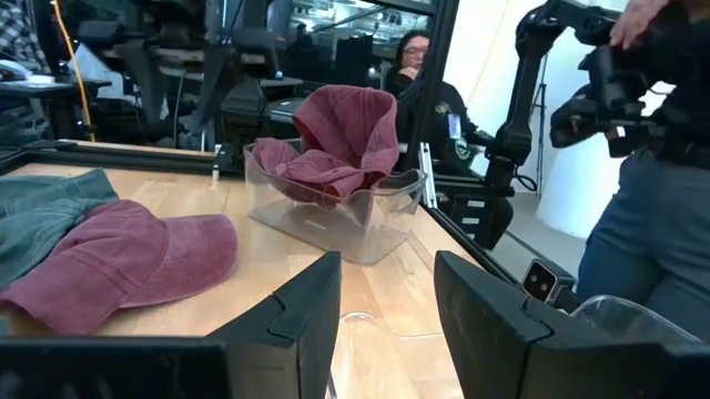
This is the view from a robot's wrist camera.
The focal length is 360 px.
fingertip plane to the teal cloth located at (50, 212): 24 cm
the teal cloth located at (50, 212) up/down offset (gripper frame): down: 8 cm
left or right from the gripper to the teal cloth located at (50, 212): left
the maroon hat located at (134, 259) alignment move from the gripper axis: left: 22 cm, down: 11 cm
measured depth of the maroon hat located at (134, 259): 33 cm
